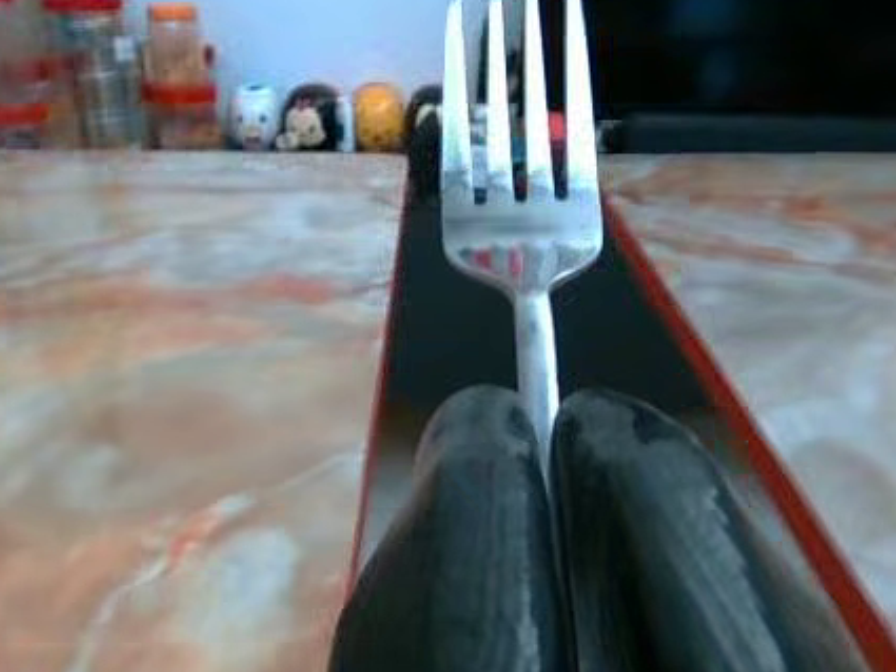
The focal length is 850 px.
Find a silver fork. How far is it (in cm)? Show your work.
Pixel: (530, 243)
Edge pixels: (443, 232), (600, 219)
Apparent size = √((600 − 443)² + (232 − 219)²) = 158 px
Physical size ≈ 2.3 cm
Distance = focal length × physical size ÷ apparent size = 850 × 2.3 ÷ 158 = 12.4 cm
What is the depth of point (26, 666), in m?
0.22
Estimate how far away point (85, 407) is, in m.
0.34
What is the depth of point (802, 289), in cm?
43.9
